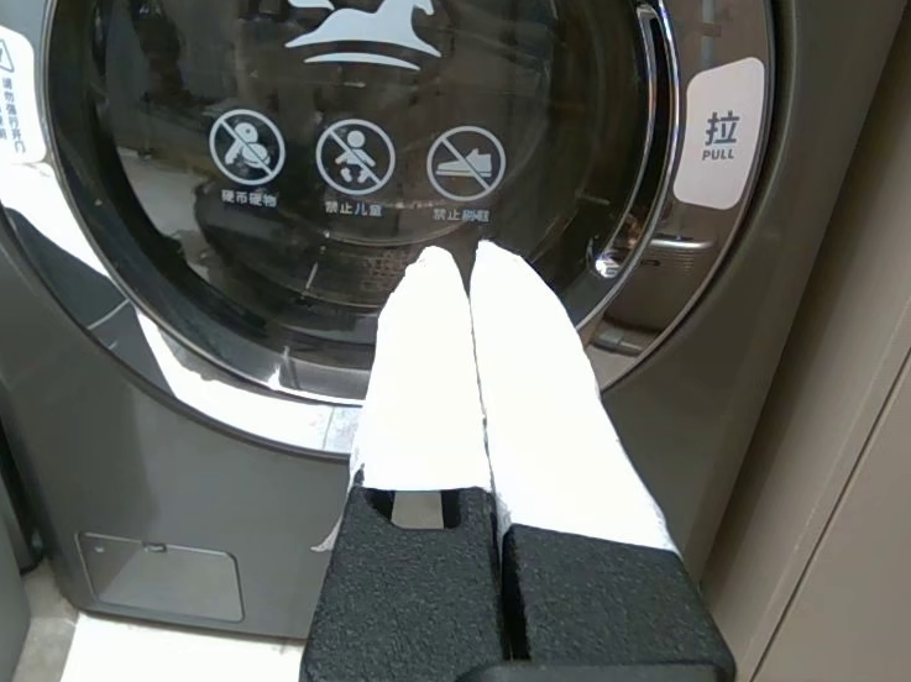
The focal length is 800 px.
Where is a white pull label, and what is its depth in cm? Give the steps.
Pixel: (723, 113)
Opposite edges: (711, 207), (729, 63)
Size in pixels = sqrt((729 - 711)^2 + (207 - 63)^2) = 145 px
True size: about 9.3 cm
Depth = focal length * true size / size in pixels = 800 * 9.3 / 145 = 51.3 cm
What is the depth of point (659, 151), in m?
0.526
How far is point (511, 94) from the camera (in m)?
0.523
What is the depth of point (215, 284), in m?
0.610
